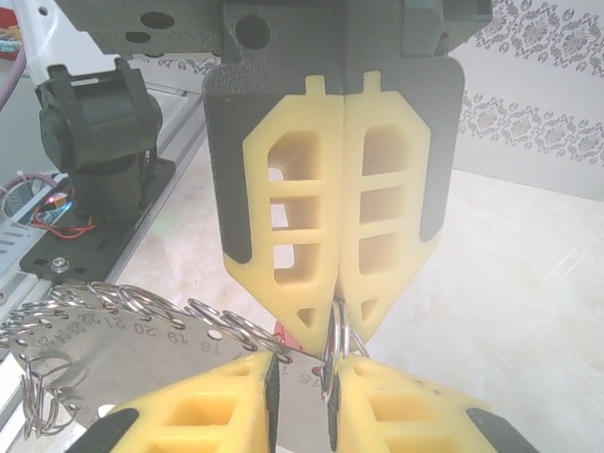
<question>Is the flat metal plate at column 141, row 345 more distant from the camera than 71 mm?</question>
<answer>Yep.</answer>
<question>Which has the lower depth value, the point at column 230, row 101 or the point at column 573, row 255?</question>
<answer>The point at column 230, row 101.</answer>
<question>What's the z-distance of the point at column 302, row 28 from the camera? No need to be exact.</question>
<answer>70 mm.</answer>
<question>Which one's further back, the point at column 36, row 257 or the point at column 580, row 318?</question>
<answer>The point at column 580, row 318.</answer>
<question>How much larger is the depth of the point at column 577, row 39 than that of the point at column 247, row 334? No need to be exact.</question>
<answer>419 mm.</answer>
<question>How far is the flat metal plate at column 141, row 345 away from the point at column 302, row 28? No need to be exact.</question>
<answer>97 mm.</answer>
